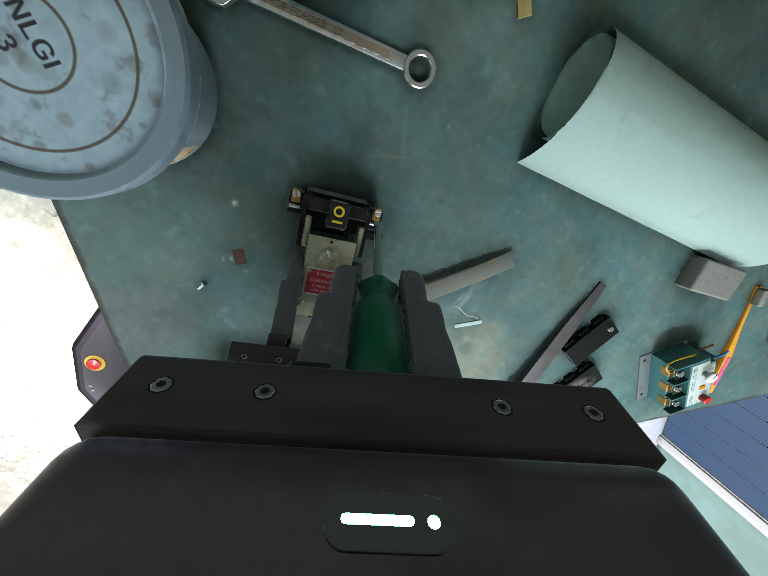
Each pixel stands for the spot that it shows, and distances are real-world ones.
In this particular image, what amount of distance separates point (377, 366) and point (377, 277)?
0.060 m

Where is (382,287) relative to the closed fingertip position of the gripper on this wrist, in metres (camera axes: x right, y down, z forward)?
(0.003, 0.001, -0.018)

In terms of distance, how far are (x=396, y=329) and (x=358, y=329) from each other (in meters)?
0.014

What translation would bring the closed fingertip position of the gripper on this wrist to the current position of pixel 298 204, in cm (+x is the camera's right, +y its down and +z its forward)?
(-6.6, -6.6, 10.2)

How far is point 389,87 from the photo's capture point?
270 millimetres

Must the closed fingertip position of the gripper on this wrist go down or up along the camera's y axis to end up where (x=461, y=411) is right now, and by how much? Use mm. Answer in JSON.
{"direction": "down", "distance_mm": 27}

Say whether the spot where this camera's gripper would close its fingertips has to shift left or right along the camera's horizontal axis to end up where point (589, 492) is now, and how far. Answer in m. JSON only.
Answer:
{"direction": "right", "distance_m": 0.038}

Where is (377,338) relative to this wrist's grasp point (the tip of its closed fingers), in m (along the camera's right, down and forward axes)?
(0.001, 0.018, -0.055)

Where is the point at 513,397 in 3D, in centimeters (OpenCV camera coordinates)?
(2.9, 2.5, 7.4)

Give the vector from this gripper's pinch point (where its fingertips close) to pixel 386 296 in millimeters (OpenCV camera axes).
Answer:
(4, 5, -28)

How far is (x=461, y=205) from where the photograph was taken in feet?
1.051

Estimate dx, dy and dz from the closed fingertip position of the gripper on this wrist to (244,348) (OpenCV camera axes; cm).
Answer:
(-8.4, 3.9, 4.2)

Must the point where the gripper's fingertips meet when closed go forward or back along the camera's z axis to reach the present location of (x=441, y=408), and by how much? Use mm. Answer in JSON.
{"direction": "back", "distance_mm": 94}

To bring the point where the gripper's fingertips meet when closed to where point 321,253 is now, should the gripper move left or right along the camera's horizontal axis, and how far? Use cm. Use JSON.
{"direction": "left", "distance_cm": 4.6}

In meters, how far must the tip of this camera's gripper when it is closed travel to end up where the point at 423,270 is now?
0.181

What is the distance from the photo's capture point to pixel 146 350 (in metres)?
0.316

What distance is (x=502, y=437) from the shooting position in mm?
65

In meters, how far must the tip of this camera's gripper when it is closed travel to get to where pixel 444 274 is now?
0.189

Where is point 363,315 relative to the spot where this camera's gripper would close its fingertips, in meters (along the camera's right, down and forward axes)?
(-0.005, 0.012, -0.039)
